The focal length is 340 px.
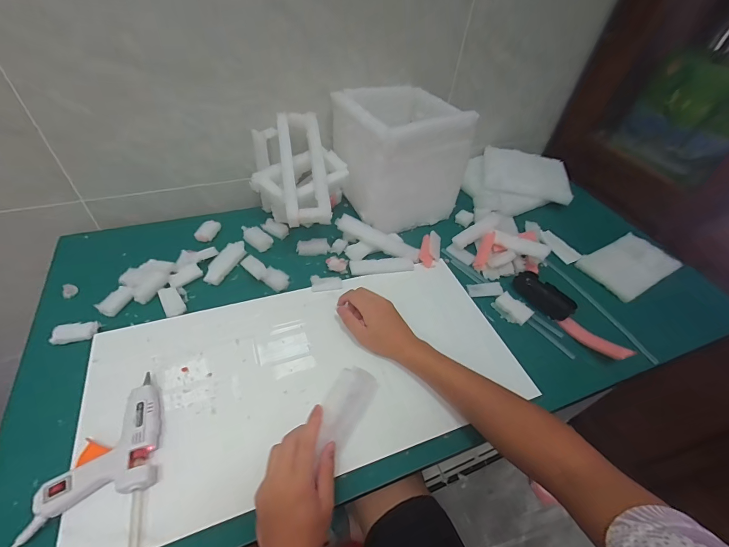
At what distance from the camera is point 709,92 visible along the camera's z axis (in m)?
0.76

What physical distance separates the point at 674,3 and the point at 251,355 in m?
1.27

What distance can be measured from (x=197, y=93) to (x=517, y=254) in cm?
67.2

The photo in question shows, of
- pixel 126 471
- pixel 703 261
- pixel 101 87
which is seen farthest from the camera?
pixel 703 261

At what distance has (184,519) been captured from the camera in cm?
37.5

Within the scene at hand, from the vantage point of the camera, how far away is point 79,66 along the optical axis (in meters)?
0.53

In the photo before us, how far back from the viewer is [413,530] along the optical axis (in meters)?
0.58

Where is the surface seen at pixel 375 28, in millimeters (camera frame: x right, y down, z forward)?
(22, -481, 672)

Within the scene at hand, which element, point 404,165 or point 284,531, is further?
point 404,165

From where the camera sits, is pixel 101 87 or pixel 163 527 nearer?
pixel 163 527

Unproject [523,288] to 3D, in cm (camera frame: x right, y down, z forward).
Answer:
(30.7, 2.8, 65.8)

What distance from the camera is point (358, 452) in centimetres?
43.0

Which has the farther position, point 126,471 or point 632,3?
point 632,3

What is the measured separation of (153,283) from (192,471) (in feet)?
1.04

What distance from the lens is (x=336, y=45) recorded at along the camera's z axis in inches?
26.03

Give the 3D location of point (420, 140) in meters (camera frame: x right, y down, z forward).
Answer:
(0.099, -0.234, 0.601)

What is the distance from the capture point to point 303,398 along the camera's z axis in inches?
18.64

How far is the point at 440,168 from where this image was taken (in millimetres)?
674

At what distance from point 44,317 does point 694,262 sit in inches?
58.55

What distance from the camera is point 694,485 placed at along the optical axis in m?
0.83

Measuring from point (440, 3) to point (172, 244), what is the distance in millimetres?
708

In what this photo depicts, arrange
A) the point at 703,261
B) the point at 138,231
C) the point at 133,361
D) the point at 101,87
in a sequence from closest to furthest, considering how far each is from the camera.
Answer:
the point at 133,361 → the point at 101,87 → the point at 138,231 → the point at 703,261

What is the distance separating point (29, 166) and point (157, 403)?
50.3 centimetres
